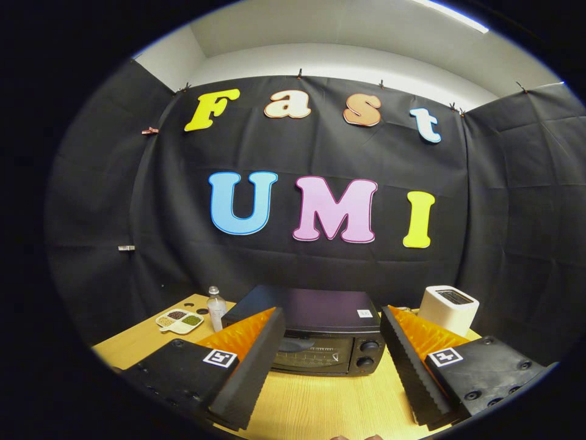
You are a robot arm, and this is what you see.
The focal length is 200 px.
What depth does the camera see the spot at pixel 172,202 at?
A: 165.9 cm
B: 88.2 cm
B
Along the viewing direction, how far away is the spot at pixel 245,158?
A: 58.4 cm
B: 25.3 cm
C: 88.6 cm
D: 38.4 cm
C
How far away does the spot at pixel 243,290 sit from the point where this was shot?
A: 179.9 cm
B: 85.7 cm
C: 377.5 cm
D: 40.9 cm
B
How much farther than the spot at pixel 216,339 is the spot at pixel 489,195 from the camera?
A: 97.7 cm
B: 60.0 cm
B
Tell me the distance from the camera to the spot at pixel 317,87.
A: 47.0 cm
B: 88.3 cm
B
